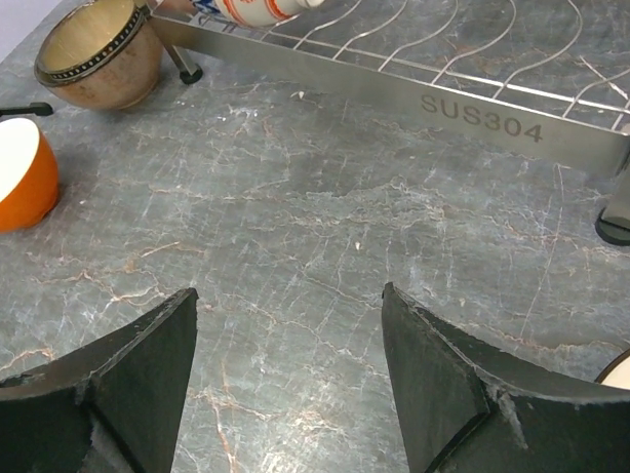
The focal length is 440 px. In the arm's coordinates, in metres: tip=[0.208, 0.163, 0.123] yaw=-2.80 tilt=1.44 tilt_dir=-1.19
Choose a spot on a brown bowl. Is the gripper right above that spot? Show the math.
Brown bowl: at (101, 51)
Spot straight below the gripper: (362, 381)
Gap right in the image: about -0.191 m
Gap up in the image: about 0.282 m
Image right, in the arm's axes = (cos(yaw), sin(yaw)) = (cos(-2.80), sin(-2.80)) = (-0.942, -0.335)
Image up, in the arm's axes = (-sin(yaw), cos(yaw)) = (0.335, -0.942)
Move = gap right * image right + gap up * image up = -0.191 * (-0.942, -0.335) + 0.282 * (0.335, -0.942) = (0.274, -0.202) m
Goal = tip + move = (0.208, 0.163) + (0.274, -0.202) = (0.482, -0.039) m
Distance to move = sqrt(0.274^2 + (-0.202)^2) = 0.340 m
Lined up (within 0.02 m)? 0.340 >= 0.02, so no
